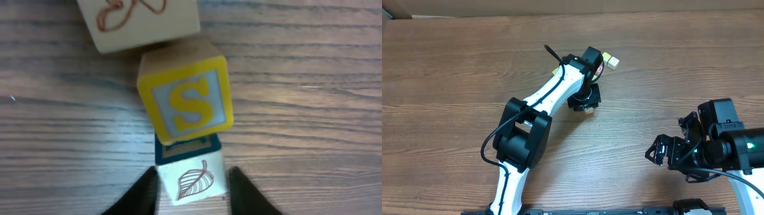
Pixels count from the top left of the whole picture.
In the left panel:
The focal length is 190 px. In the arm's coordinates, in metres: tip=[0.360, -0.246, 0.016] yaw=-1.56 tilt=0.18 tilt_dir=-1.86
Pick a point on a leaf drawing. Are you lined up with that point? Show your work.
Leaf drawing: at (192, 179)
Where the gripper would land: (189, 176)
Gap right in the image: about 0.001 m
Gap up in the image: about 0.004 m
Image right, in the arm's axes = (cos(yaw), sin(yaw)) = (cos(-1.56), sin(-1.56)) = (0.011, -1.000)
Image up, in the arm's axes = (-sin(yaw), cos(yaw)) = (1.000, 0.011)
Move = gap right * image right + gap up * image up = 0.001 * (0.011, -1.000) + 0.004 * (1.000, 0.011) = (0.004, -0.001) m
Target = tip + move = (0.360, -0.246) + (0.004, -0.001) = (0.364, -0.247) m
Length of the move = sqrt(0.004^2 + (-0.001)^2) = 0.004 m
Lined up (within 0.02 m)? 0.004 < 0.02, so yes
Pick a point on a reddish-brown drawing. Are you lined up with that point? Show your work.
Reddish-brown drawing: at (101, 21)
Where the gripper would land: (189, 176)
Gap right in the image: about -0.025 m
Gap up in the image: about 0.070 m
Image right, in the arm's axes = (cos(yaw), sin(yaw)) = (cos(-1.56), sin(-1.56)) = (0.011, -1.000)
Image up, in the arm's axes = (-sin(yaw), cos(yaw)) = (1.000, 0.011)
Move = gap right * image right + gap up * image up = -0.025 * (0.011, -1.000) + 0.070 * (1.000, 0.011) = (0.070, 0.026) m
Target = tip + move = (0.360, -0.246) + (0.070, 0.026) = (0.430, -0.220) m
Length of the move = sqrt(0.070^2 + 0.026^2) = 0.075 m
Lined up (within 0.02 m)? 0.075 >= 0.02, so no
